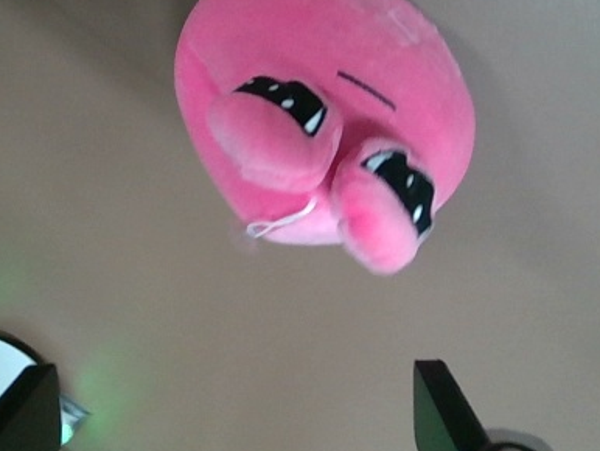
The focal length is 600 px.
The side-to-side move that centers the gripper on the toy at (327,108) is 3.4 centimeters to the right.
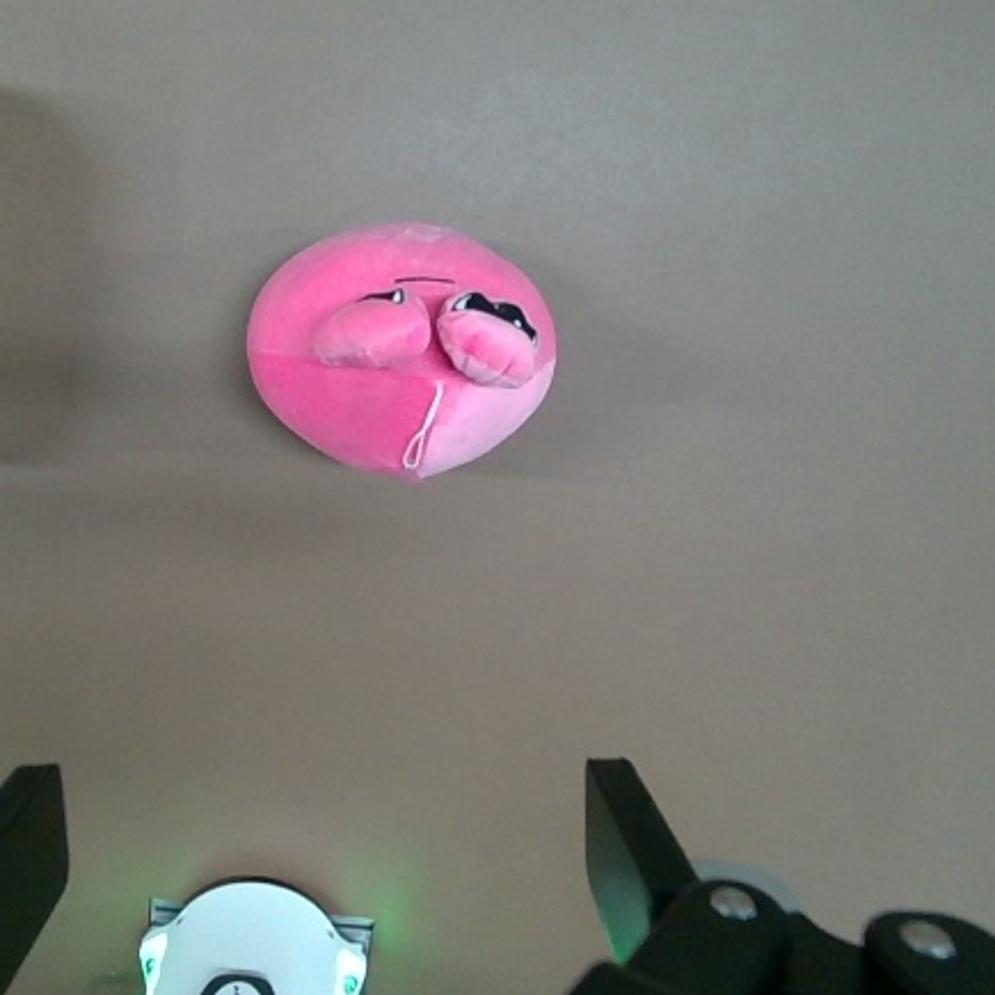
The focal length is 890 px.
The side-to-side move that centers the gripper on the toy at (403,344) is 2.2 centimeters to the right.
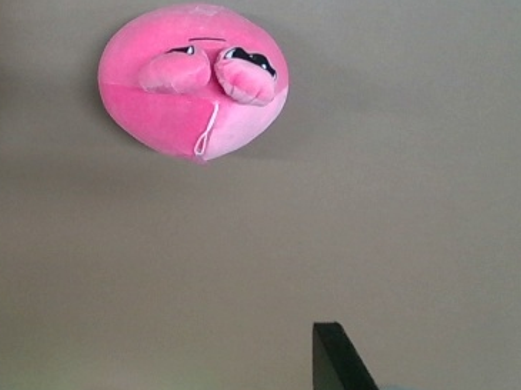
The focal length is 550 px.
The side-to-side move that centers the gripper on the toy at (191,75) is 1.7 centimeters to the right.
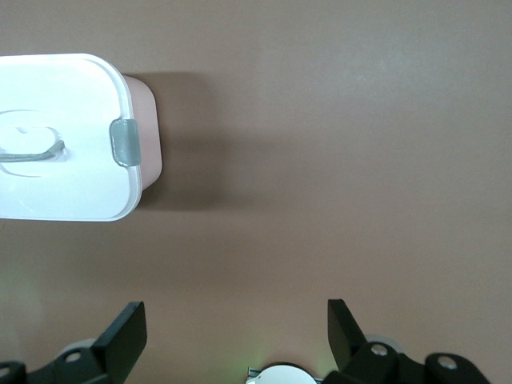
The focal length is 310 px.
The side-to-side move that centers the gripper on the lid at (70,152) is 25.8 centimeters to the left.
